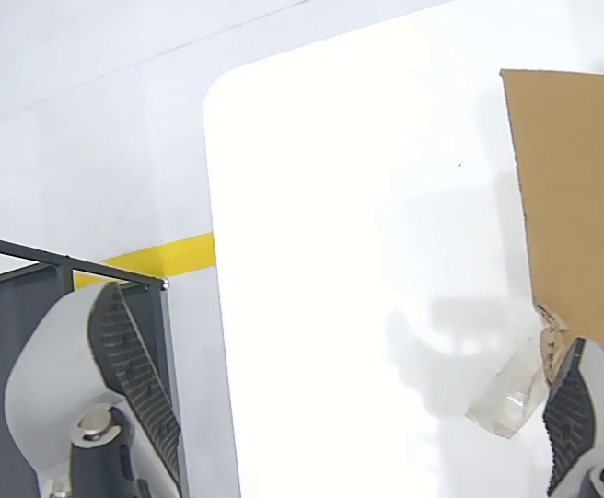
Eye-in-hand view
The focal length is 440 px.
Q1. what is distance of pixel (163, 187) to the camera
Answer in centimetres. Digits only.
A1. 133.8

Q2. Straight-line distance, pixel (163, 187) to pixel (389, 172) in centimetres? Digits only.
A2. 99.2

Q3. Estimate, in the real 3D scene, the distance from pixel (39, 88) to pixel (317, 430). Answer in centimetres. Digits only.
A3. 164.7

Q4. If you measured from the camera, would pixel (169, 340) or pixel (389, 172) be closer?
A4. pixel (389, 172)

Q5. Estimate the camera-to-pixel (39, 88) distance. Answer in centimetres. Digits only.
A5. 160.1

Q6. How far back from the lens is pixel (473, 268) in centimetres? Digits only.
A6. 43.6

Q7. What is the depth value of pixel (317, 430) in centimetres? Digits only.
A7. 44.4

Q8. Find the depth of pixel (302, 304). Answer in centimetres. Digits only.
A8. 48.2

